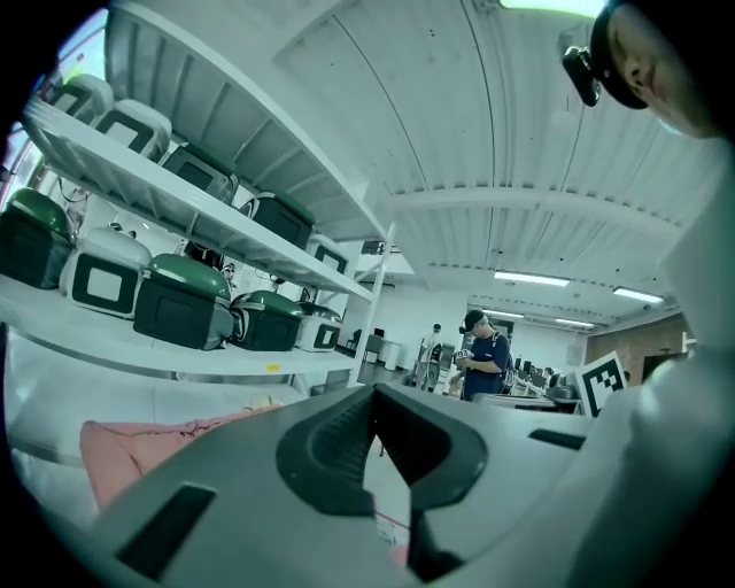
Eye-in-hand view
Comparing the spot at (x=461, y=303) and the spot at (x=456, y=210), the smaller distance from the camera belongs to the spot at (x=456, y=210).
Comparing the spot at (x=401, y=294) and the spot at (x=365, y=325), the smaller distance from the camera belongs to the spot at (x=365, y=325).
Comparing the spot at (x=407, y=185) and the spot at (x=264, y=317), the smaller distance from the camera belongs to the spot at (x=264, y=317).
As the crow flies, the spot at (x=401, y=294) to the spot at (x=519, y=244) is 323cm.
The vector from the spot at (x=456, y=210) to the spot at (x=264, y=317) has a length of 233cm.
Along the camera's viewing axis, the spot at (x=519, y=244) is 204cm out.
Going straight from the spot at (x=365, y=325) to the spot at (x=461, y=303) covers 399cm.
